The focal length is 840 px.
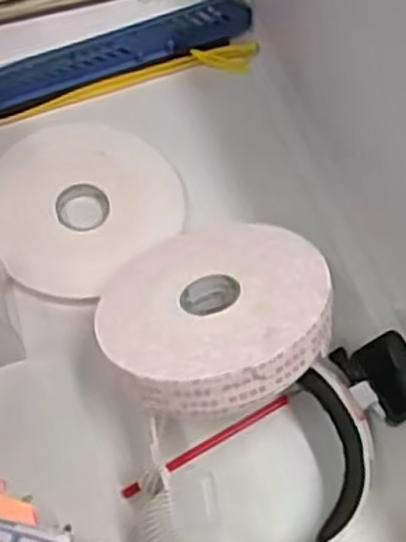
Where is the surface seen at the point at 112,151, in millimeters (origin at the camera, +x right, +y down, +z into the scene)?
(-84, -110, 785)

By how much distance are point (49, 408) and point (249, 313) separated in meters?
0.201

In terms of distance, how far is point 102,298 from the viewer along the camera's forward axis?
70.4 cm

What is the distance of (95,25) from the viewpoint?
32.29 inches

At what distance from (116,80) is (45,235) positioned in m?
0.182

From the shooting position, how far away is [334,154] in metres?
0.840

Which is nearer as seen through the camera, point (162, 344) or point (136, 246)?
point (162, 344)

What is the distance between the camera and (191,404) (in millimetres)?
600

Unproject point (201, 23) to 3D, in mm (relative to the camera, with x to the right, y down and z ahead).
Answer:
(-1, -239, 829)

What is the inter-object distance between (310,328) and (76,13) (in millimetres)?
404

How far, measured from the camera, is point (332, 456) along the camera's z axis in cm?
71.8

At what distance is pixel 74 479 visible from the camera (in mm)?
681

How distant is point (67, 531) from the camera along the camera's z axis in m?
0.649

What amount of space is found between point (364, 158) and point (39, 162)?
312mm

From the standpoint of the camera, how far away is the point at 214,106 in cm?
85.7

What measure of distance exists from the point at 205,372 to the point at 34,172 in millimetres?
295

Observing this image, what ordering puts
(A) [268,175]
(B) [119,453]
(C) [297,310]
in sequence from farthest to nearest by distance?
(A) [268,175]
(B) [119,453]
(C) [297,310]

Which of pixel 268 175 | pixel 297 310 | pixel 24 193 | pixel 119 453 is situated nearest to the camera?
pixel 297 310

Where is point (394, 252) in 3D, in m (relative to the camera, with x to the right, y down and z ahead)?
(0.180, -0.017, 0.792)

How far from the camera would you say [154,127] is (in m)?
0.850

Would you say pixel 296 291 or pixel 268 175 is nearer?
pixel 296 291

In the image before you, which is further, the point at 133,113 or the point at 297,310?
the point at 133,113

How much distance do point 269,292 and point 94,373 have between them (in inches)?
6.92
